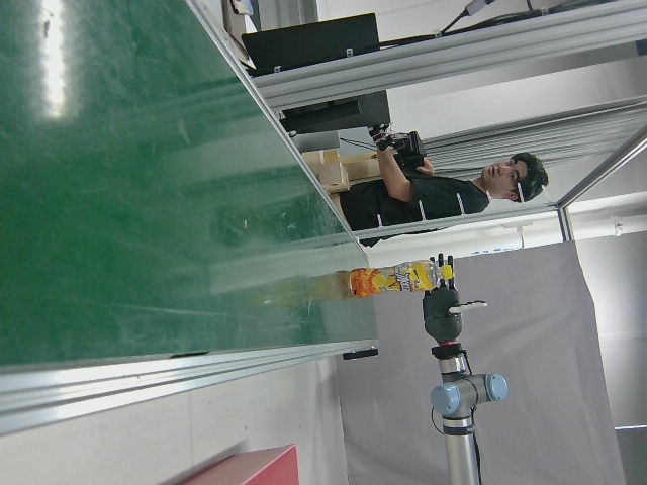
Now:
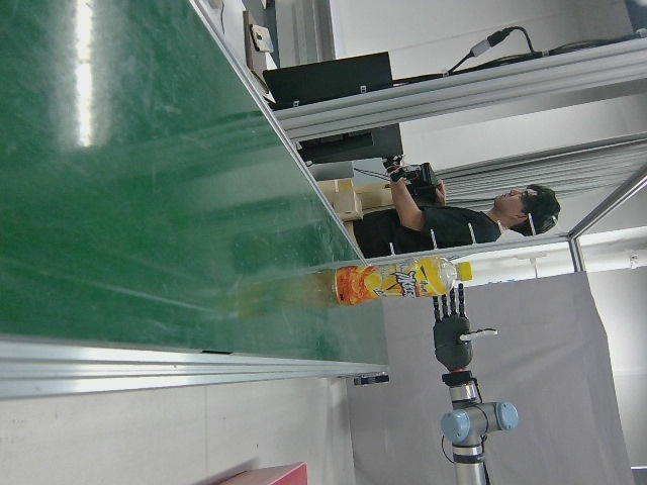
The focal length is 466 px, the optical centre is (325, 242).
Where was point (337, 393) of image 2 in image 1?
[326, 367]
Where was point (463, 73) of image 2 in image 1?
[456, 34]
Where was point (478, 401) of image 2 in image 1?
[468, 373]
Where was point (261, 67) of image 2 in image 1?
[240, 30]
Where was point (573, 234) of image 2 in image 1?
[562, 204]
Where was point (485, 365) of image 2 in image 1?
[474, 336]
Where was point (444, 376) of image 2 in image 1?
[433, 349]
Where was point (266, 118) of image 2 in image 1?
[243, 84]
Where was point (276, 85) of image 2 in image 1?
[256, 50]
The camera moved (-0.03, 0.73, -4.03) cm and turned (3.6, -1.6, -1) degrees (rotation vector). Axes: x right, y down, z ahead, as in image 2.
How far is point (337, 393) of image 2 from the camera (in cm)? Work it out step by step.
In image 1: (326, 367)
Lens distortion: small
Without the rotation = (326, 367) rotated by (-3.6, 1.6, 1) degrees = (337, 399)
Shift in y = 399 − 393 = 6 px, too small to triangulate
Depth ≈ 161.2 cm
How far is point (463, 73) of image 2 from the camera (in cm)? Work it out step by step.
In image 1: (456, 34)
Lens distortion: small
Without the rotation = (456, 34) rotated by (-3.6, 1.6, 1) degrees = (470, 69)
Shift in x = 470 − 463 = 7 px, too small to triangulate
Depth ≈ 72.2 cm
